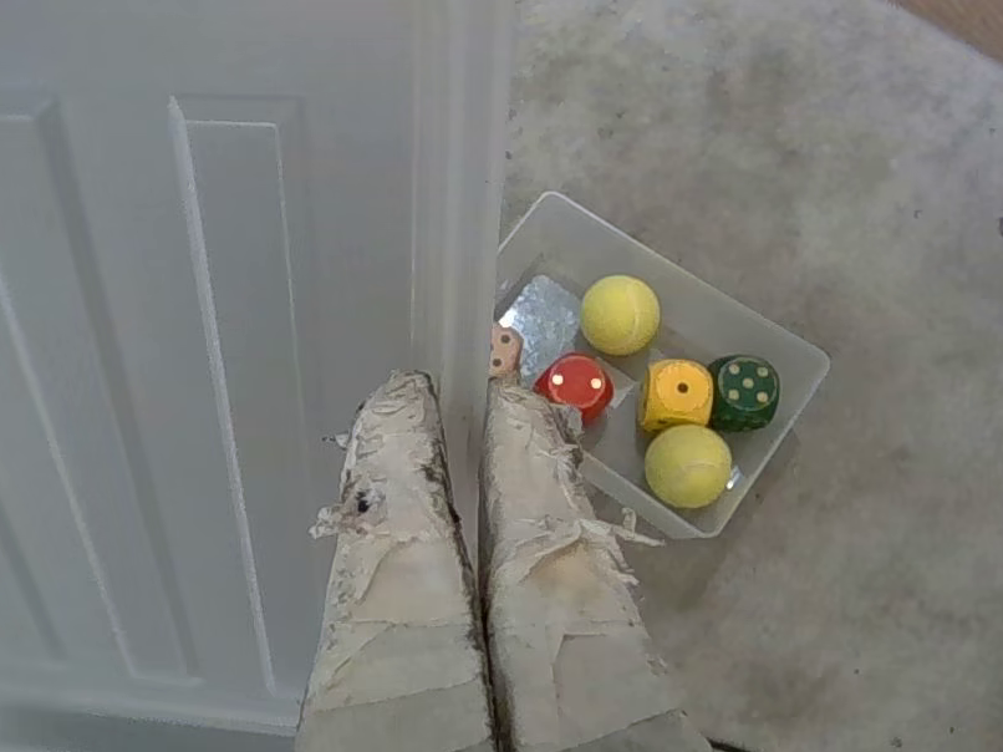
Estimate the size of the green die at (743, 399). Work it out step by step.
True span ≈ 5.9 cm
Edge pixels: (743, 430), (745, 355)
Apparent span = sqrt((745 - 743)^2 + (430 - 355)^2) = 75 px
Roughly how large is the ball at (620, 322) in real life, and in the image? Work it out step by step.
True span ≈ 6.5 cm
Edge pixels: (620, 275), (620, 355)
Apparent span = 355 - 275 = 80 px
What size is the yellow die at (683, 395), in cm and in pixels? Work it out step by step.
True span ≈ 5.3 cm
Edge pixels: (642, 395), (712, 395)
Apparent span = 712 - 642 = 70 px
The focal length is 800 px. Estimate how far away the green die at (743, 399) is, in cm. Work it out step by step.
Depth = focal length * true span / apparent span = 800 * 5.9 / 75 = 62.9 cm
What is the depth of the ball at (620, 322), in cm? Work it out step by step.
Depth = focal length * true span / apparent span = 800 * 6.5 / 80 = 65.0 cm
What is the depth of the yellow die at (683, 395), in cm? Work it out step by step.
Depth = focal length * true span / apparent span = 800 * 5.3 / 70 = 60.6 cm
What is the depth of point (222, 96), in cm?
11.8
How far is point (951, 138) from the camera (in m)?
0.735
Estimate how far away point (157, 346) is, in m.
0.144
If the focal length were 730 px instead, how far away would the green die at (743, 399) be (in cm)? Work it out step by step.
Depth = focal length * true span / apparent span = 730 * 5.9 / 75 = 57.4 cm
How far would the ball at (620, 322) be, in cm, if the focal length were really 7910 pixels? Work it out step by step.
Depth = focal length * true span / apparent span = 7910 * 6.5 / 80 = 642.7 cm
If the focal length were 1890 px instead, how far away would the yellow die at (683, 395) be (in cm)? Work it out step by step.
Depth = focal length * true span / apparent span = 1890 * 5.3 / 70 = 143.1 cm
